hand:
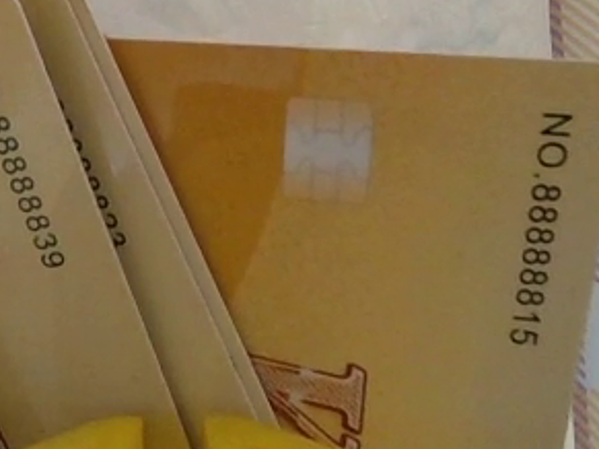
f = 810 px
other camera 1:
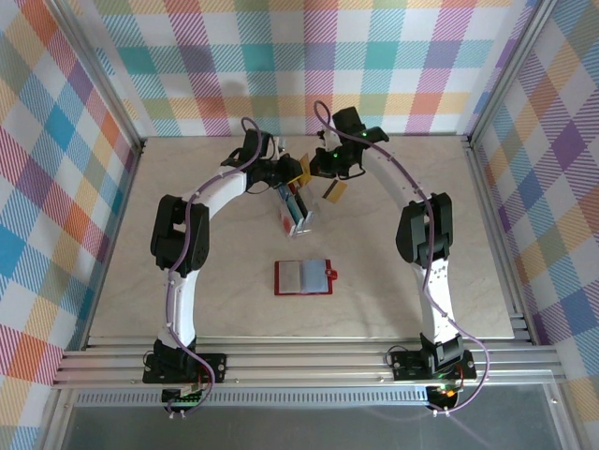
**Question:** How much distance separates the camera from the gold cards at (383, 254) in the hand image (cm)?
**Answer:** 8.6 centimeters.

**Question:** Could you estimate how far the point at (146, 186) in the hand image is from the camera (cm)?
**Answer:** 8.2 centimeters.

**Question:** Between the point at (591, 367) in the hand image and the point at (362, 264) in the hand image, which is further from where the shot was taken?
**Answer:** The point at (591, 367) in the hand image.

